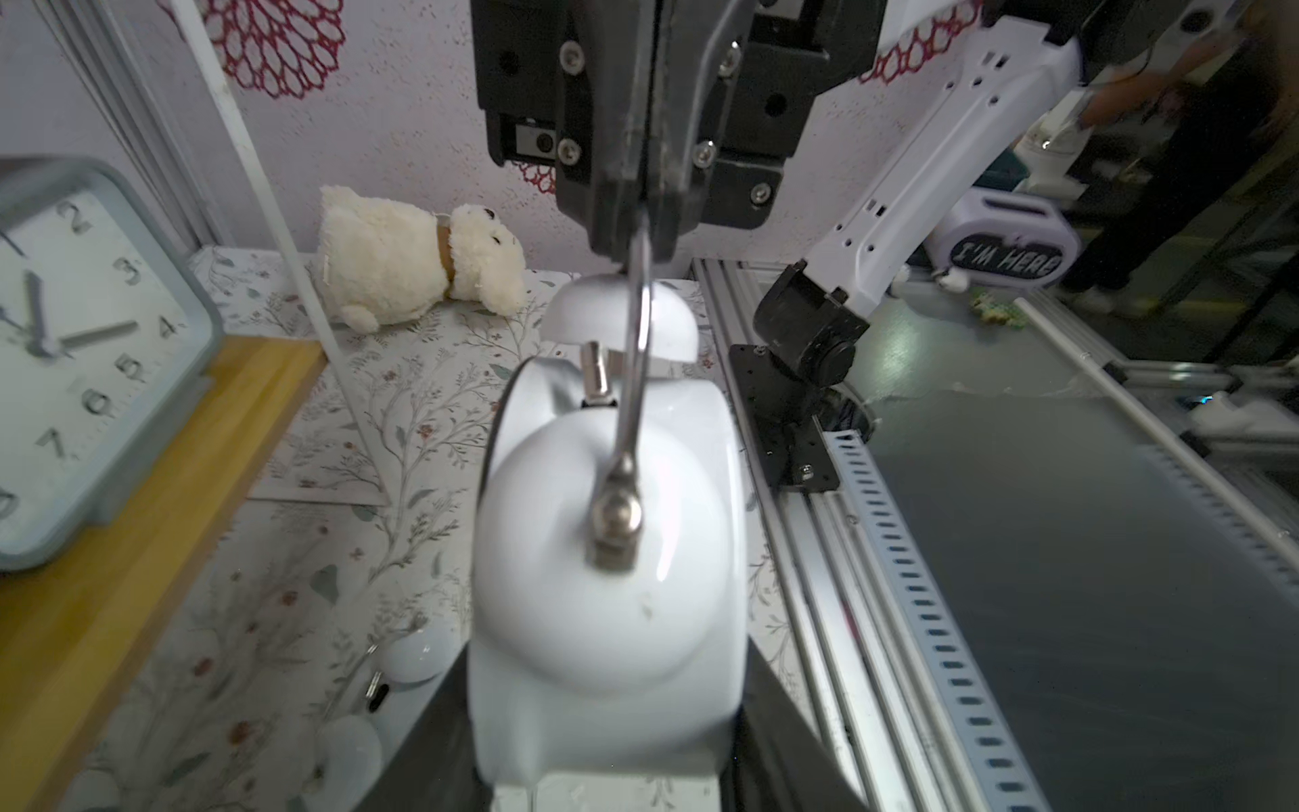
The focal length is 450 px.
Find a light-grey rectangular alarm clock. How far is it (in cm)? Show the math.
Position in the image: (110, 323)
Edge pixels: (110, 168), (110, 520)
Span in pixels = 520 - 168 = 352 px
Real span ~ 14.7 cm
Distance from the camera = focal length * real span / span in pixels = 450 * 14.7 / 352 = 18.8 cm
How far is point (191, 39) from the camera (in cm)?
17.6
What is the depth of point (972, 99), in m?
0.32
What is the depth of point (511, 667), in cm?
6.5
